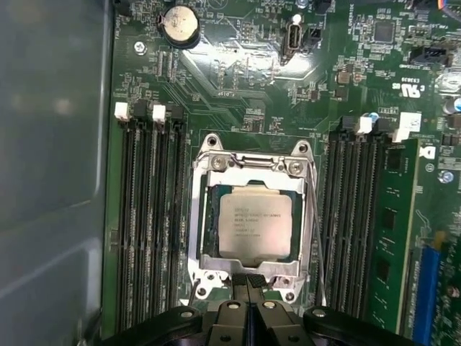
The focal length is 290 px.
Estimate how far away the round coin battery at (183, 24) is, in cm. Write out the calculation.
Actual size ~ 2.3 cm
Opposite edges: (166, 38), (197, 15)
Size in pixels = sqrt((197 - 166)**2 + (38 - 15)**2) = 39 px
Depth = focal length * actual size / size in pixels = 290 * 2.3 / 39 = 17.1 cm
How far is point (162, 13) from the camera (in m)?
0.170
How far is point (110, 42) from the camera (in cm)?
16.9
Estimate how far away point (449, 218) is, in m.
0.183
